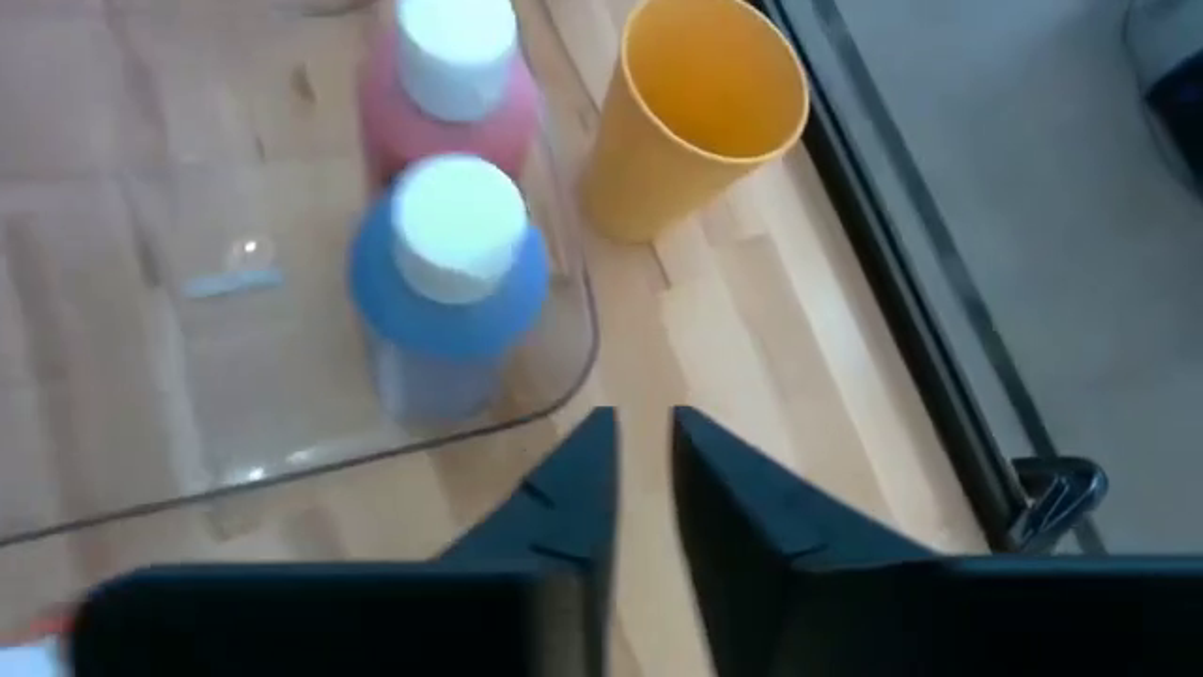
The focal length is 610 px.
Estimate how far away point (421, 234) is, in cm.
14.3
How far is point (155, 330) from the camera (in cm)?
25.0
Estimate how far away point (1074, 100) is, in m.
1.934
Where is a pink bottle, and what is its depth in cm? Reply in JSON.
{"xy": [444, 38], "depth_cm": 15.0}
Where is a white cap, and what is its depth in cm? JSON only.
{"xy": [461, 219], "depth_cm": 14.7}
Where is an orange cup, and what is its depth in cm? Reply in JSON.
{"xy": [707, 102], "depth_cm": 28.6}
